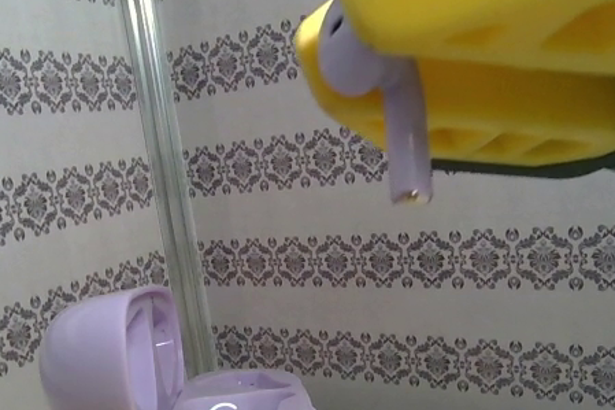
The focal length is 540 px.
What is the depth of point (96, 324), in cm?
6.7
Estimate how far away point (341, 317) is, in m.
0.717
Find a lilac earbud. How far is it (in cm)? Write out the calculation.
Pixel: (354, 69)
Edges: (331, 2), (430, 178)
Span in the image = √((430 - 331)² + (178 - 2)²) = 202 px
True span ≈ 3.0 cm
Distance from the camera = focal length · true span / span in the image = 540 · 3.0 / 202 = 8.0 cm
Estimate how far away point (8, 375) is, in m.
0.578
